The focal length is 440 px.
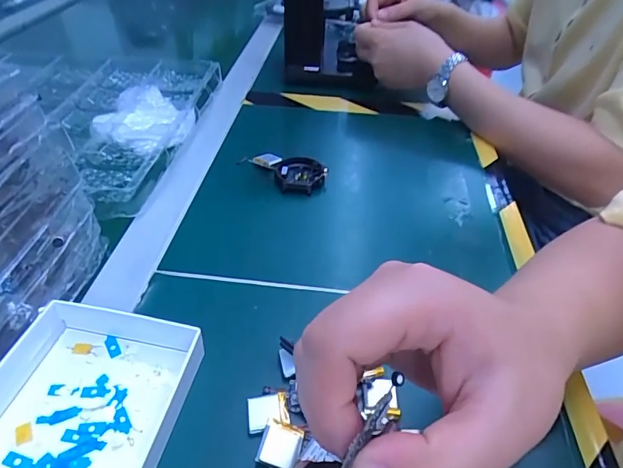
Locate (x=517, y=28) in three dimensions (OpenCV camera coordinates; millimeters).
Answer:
(338, -337, 729)

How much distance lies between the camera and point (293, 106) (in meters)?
0.575

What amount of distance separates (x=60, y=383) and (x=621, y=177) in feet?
1.669

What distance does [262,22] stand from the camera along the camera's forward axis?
2.713ft

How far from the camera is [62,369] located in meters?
0.270

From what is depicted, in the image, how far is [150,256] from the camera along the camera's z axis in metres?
0.351

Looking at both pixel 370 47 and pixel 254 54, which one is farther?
pixel 254 54

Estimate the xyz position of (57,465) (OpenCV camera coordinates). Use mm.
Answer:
(-132, 120, 231)

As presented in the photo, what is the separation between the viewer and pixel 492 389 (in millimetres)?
142

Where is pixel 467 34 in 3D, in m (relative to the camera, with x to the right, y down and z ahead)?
(0.238, -0.306, 0.680)

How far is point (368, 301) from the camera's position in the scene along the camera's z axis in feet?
0.471

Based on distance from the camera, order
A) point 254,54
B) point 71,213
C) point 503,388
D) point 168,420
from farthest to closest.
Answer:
point 254,54
point 71,213
point 168,420
point 503,388

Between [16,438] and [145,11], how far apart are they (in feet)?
3.639

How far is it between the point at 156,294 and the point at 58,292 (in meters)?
0.063

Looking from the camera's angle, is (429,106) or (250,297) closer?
(250,297)

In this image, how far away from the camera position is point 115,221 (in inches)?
14.57

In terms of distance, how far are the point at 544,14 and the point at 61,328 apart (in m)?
0.679

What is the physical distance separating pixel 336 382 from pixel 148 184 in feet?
1.033

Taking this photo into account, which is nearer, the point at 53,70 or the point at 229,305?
the point at 229,305

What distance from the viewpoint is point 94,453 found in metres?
0.237

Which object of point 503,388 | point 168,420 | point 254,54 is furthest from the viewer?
point 254,54

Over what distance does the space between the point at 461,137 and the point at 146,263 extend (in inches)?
14.60

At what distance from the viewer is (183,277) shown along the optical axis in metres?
0.336
